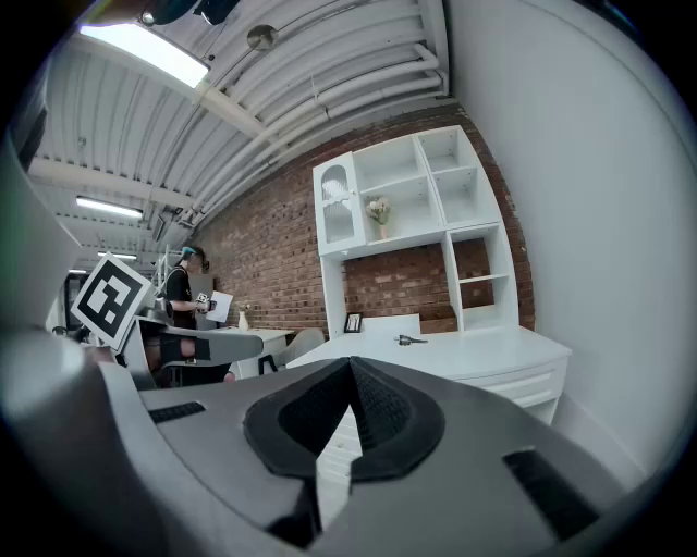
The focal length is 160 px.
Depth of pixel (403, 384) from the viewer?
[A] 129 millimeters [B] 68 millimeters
[B]

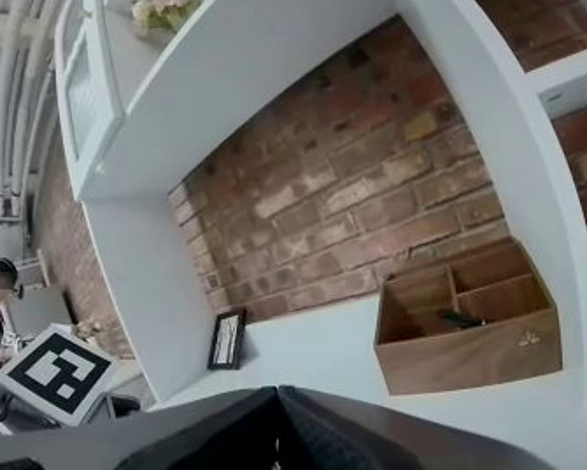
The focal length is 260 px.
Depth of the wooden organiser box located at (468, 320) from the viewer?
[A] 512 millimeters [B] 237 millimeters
[B]

